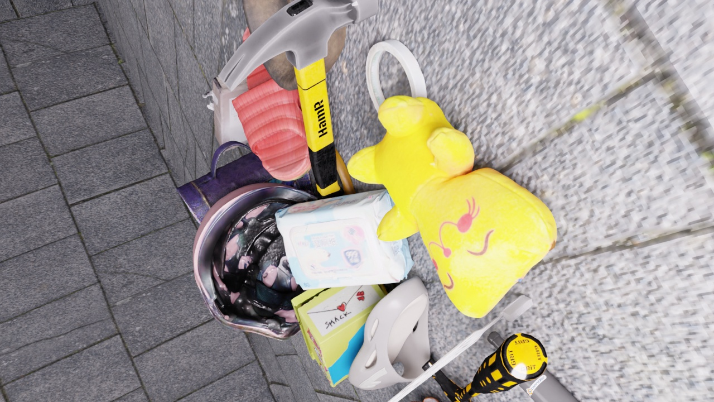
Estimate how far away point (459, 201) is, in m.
0.42
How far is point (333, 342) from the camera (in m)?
0.75
